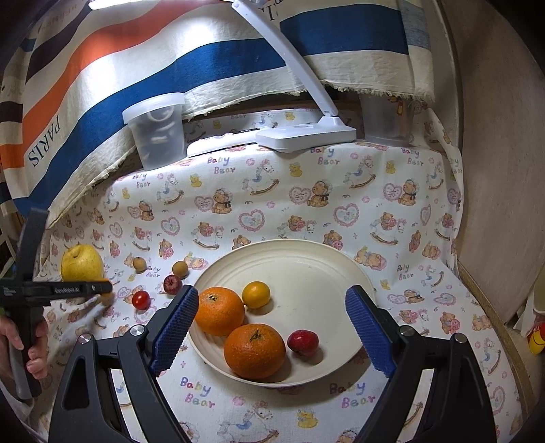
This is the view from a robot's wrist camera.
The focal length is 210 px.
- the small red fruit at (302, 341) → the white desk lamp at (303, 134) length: 22 centimeters
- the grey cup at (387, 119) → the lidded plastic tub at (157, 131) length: 33 centimeters
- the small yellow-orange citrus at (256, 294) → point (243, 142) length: 22 centimeters
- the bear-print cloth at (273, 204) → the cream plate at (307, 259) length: 9 centimeters
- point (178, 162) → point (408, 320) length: 36 centimeters
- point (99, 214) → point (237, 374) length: 37 centimeters
